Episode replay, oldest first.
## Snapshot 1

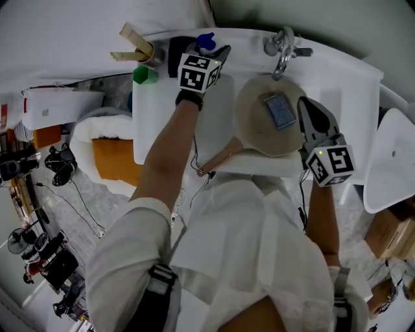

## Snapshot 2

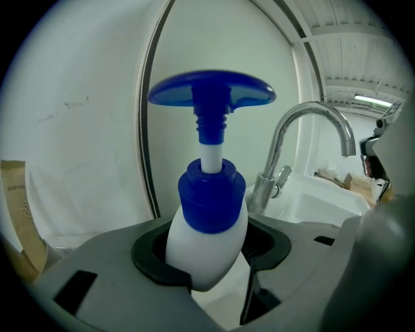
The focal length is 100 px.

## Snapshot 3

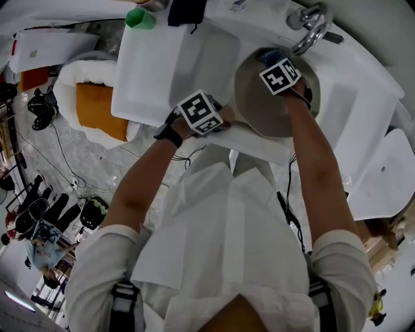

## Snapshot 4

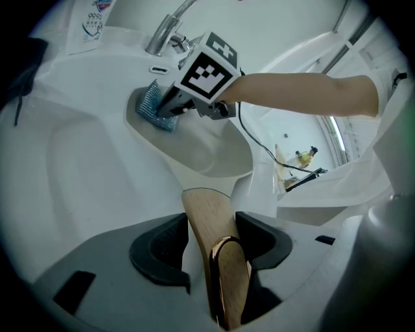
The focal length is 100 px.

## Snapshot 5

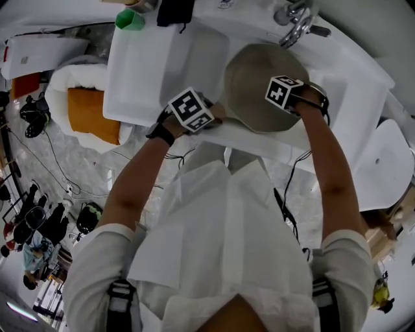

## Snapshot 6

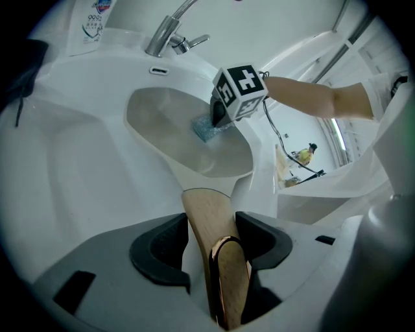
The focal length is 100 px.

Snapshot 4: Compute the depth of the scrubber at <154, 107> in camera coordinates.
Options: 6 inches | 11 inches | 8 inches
8 inches
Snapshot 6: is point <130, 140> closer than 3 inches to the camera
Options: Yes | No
No
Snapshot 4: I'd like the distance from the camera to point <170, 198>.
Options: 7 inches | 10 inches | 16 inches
7 inches
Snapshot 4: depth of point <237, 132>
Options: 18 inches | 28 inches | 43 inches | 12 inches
12 inches
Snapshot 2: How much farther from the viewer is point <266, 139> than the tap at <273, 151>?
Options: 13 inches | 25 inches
13 inches
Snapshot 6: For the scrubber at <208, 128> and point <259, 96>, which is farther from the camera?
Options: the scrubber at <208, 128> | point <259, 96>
the scrubber at <208, 128>
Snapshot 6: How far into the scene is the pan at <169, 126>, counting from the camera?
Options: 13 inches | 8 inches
8 inches
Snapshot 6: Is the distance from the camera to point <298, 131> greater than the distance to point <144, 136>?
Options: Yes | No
Yes
